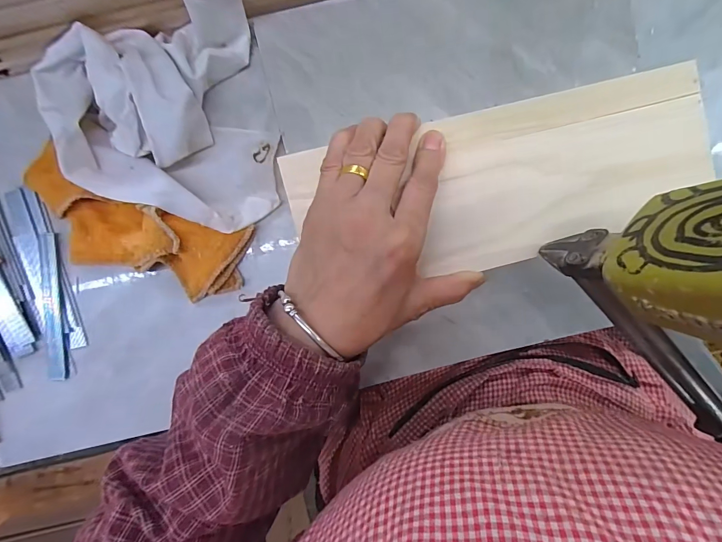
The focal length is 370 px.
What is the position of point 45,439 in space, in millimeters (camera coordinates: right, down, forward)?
(-254, 136, 320)

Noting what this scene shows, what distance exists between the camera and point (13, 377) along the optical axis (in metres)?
0.318

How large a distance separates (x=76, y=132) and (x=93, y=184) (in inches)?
1.39

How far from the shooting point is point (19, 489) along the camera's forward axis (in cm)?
58.6

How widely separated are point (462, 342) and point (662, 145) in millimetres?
198

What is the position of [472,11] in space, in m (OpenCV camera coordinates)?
(0.087, -0.202, 0.283)

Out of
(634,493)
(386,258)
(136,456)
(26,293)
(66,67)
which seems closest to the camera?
(634,493)

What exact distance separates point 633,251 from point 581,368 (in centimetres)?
19.9

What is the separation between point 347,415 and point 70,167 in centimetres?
30.8

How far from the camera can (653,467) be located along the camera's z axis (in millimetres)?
139

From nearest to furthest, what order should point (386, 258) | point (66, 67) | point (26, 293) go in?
point (386, 258)
point (66, 67)
point (26, 293)

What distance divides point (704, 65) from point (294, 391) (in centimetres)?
42.0

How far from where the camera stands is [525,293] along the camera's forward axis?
12.11 inches

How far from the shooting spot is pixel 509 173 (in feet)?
0.779

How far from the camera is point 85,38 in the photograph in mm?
257

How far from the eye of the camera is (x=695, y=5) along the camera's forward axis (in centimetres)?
30.0

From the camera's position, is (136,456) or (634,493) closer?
(634,493)

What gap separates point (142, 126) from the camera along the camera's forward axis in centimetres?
26.9

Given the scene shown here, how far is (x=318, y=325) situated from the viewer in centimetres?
19.9

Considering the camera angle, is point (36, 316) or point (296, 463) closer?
point (296, 463)

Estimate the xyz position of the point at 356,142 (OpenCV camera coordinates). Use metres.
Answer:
(-0.002, -0.075, 0.218)

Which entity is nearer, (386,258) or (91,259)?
(386,258)

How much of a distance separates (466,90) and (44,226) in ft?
1.154
